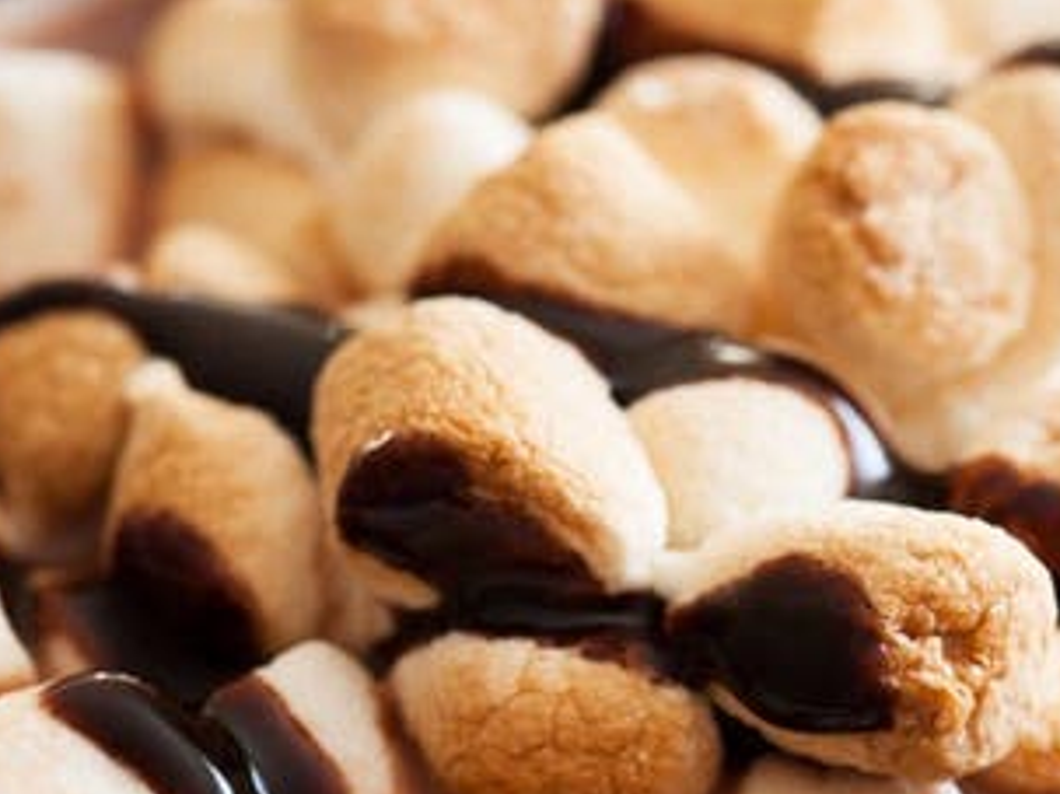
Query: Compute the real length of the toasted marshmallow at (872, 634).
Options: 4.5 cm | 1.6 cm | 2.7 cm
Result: 1.6 cm
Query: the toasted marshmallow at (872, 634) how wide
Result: 1.1 cm
